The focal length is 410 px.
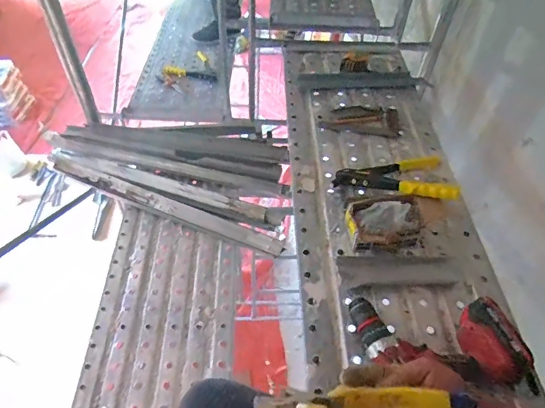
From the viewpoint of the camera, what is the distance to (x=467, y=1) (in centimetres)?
105.8

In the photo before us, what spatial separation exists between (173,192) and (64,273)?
166.6 cm

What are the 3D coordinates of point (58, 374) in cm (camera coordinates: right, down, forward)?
(-118.8, 94.8, 226.0)

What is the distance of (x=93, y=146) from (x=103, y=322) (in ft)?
2.06

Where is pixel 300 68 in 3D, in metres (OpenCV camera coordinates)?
(0.079, -0.391, 1.172)

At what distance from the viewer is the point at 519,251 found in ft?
3.34

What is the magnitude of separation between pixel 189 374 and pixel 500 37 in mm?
1208

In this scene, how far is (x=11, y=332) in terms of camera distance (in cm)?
231.1

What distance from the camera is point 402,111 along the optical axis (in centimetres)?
104.3

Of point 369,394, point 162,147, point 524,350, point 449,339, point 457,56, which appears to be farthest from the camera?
point 162,147

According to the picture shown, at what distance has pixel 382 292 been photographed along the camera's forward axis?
71.8 cm

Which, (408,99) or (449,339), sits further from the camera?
(408,99)

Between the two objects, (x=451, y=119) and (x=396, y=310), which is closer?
(x=396, y=310)

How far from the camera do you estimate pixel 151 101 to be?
170.0 centimetres

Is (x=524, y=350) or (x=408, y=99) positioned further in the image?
(x=408, y=99)

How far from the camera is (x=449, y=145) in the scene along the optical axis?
135.0 centimetres

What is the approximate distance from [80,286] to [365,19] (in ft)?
7.18

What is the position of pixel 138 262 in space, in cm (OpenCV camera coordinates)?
(-39.0, 16.9, 118.8)

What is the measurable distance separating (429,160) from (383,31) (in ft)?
1.90

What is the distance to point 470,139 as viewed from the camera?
1.30m

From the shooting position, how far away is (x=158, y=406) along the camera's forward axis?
0.96 meters

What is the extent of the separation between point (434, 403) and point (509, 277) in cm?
77.3

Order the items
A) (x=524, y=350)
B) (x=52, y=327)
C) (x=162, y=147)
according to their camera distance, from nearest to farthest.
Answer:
(x=524, y=350), (x=162, y=147), (x=52, y=327)
